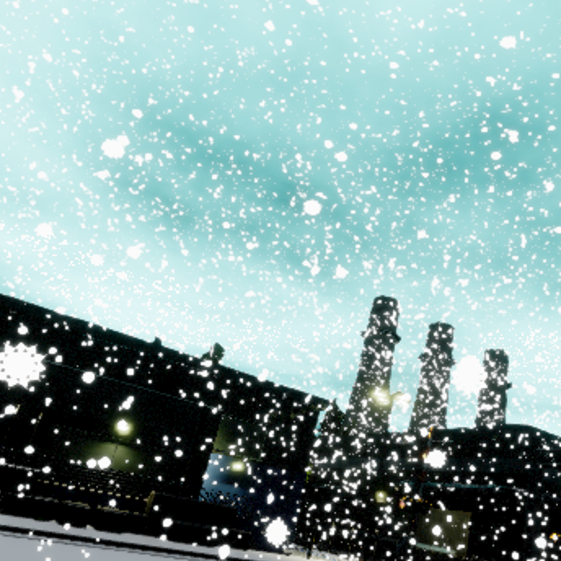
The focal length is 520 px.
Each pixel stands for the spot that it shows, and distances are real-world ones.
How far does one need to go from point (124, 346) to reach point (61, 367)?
8850 millimetres

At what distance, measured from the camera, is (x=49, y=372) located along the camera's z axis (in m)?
25.5

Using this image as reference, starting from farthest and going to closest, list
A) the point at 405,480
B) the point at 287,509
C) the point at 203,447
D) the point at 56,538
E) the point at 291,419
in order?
1. the point at 405,480
2. the point at 291,419
3. the point at 287,509
4. the point at 203,447
5. the point at 56,538

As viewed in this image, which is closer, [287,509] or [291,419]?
[287,509]

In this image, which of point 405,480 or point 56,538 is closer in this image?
point 56,538

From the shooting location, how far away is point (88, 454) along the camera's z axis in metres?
25.3

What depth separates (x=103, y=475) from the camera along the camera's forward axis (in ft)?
82.6

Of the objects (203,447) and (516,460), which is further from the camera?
(516,460)

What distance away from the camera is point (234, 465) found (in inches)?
1407

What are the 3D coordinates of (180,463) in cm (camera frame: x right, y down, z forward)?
(-488, 957, 2669)

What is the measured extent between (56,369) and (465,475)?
29302 millimetres

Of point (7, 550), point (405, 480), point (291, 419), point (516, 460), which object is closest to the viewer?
point (7, 550)

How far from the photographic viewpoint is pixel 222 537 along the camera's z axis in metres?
23.9

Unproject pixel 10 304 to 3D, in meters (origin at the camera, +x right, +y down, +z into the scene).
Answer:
(-15.07, 1.80, 32.74)

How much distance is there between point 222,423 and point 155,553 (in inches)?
710

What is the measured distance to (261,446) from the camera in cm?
3740

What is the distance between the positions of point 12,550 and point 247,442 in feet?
76.6

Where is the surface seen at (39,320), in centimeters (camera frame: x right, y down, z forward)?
(-1384, 280, 3341)

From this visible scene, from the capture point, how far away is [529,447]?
33690 mm

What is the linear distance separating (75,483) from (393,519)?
75.5 ft

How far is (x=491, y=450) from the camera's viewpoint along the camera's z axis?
36.1m

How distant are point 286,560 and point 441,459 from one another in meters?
21.9

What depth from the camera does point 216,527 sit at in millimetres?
22435
